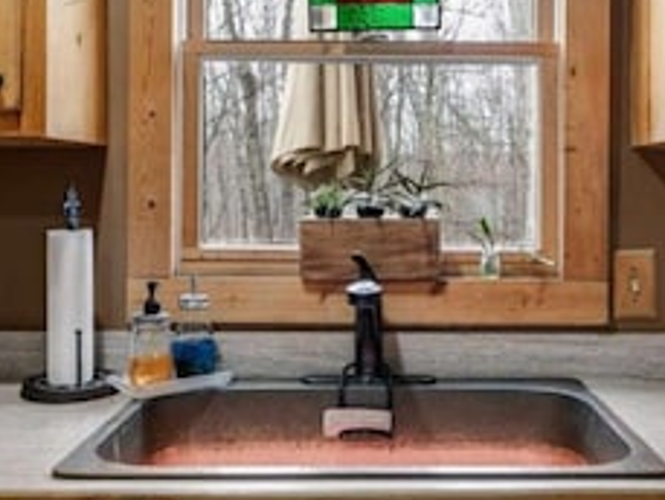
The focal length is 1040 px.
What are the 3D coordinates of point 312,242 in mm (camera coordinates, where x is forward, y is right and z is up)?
(2074, -38, 17)

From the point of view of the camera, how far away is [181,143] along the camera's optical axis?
2174 millimetres

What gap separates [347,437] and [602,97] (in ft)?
2.73

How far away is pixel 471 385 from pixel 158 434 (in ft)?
1.97

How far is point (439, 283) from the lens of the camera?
2.08m

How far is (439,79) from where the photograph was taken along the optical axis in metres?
2.20

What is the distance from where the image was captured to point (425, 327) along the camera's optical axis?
2081mm

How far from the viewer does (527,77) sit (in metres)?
2.19

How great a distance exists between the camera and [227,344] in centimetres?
209

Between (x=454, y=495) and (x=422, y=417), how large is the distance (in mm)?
636

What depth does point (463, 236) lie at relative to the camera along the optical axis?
220cm

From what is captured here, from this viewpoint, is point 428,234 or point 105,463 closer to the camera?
point 105,463

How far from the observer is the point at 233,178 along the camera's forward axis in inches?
88.1

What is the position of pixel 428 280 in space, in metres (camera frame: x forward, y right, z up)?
(2.07, 0.19, -0.06)

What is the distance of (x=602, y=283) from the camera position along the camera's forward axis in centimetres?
207

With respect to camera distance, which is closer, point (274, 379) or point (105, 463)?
point (105, 463)

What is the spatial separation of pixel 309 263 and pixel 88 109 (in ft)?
1.70

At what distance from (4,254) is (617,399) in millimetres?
1223

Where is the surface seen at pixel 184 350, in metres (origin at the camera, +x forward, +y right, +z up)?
(2.02, -0.28, -0.19)

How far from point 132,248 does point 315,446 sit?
528mm
